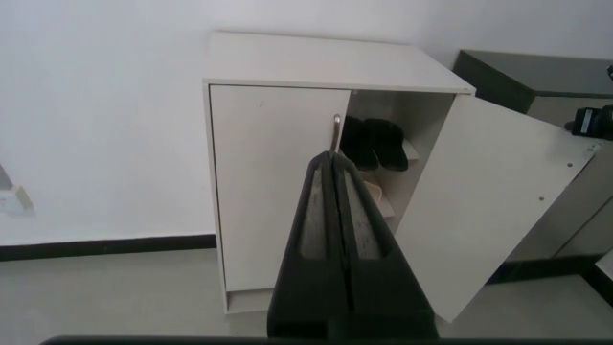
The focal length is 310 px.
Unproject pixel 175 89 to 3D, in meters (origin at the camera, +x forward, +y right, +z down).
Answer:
(0.767, -0.317, -0.212)

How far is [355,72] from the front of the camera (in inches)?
22.79

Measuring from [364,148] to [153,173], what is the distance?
0.604 metres

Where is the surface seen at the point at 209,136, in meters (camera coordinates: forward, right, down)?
(0.529, -0.162, -0.067)

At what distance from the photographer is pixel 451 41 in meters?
0.812

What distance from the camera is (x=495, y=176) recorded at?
0.626 m

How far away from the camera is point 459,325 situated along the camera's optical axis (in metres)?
1.071

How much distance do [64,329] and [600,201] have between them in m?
1.624

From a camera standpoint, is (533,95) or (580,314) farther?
(580,314)

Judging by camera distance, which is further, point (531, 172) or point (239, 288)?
point (239, 288)

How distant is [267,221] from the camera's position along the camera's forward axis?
2.341 ft

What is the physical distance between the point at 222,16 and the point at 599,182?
3.628 feet

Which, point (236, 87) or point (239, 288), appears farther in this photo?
point (239, 288)

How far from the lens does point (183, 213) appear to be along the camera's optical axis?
3.344 feet

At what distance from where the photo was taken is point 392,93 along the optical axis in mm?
877

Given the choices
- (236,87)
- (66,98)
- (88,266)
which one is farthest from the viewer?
(88,266)

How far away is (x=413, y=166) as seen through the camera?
0.794 metres

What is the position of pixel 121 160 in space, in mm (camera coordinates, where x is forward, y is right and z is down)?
(861, -508, -43)

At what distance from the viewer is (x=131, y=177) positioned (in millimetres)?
902

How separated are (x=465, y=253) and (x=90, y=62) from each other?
0.970m

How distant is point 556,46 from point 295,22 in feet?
2.458

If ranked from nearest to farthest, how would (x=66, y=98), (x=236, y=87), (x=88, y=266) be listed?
(x=236, y=87) → (x=66, y=98) → (x=88, y=266)

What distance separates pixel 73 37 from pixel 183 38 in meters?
0.225
